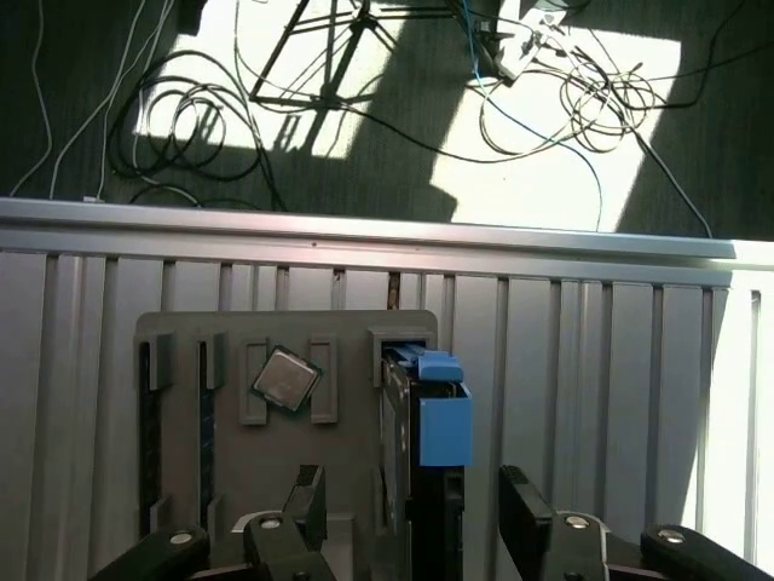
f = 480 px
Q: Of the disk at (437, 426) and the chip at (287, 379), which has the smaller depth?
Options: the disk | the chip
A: the disk
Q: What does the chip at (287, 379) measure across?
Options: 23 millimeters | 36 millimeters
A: 36 millimeters
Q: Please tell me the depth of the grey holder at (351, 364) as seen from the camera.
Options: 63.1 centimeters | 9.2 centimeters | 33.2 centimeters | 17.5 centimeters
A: 33.2 centimeters
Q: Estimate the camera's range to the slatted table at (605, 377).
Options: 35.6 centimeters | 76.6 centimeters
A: 35.6 centimeters
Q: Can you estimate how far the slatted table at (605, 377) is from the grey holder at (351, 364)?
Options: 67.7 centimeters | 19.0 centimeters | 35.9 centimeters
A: 19.0 centimeters
